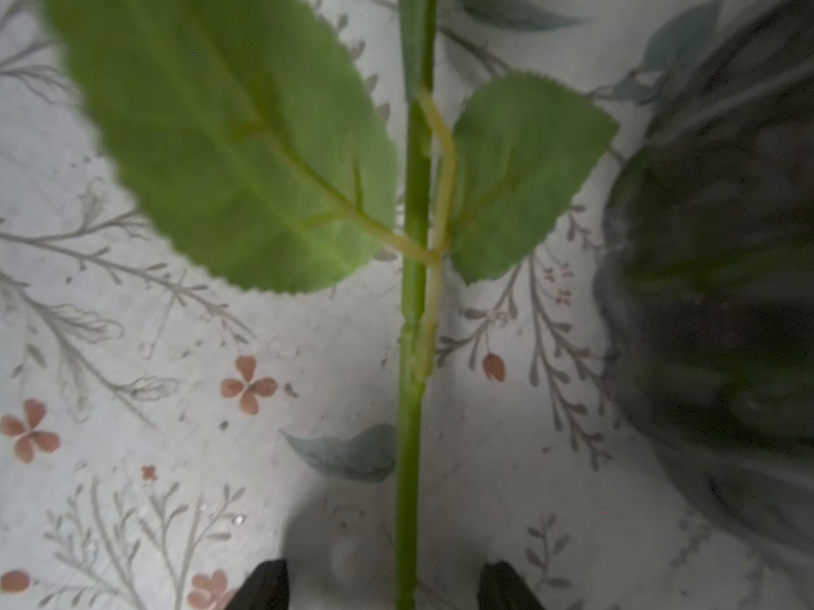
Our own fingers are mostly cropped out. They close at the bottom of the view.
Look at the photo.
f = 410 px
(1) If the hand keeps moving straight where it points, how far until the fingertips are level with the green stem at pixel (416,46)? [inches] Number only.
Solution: 1.7
